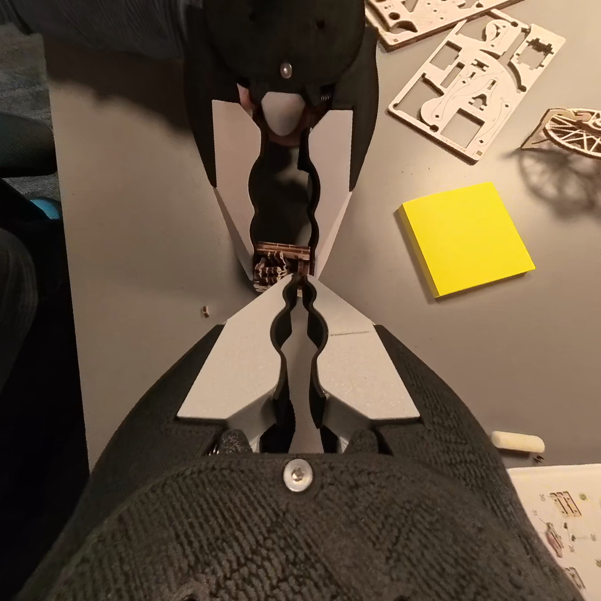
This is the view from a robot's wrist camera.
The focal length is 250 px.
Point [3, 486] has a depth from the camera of 0.221 m.
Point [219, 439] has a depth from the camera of 0.061 m.
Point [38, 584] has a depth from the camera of 0.041 m.
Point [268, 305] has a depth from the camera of 0.108 m.
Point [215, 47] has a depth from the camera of 0.118 m.
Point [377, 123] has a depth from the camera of 0.221 m.
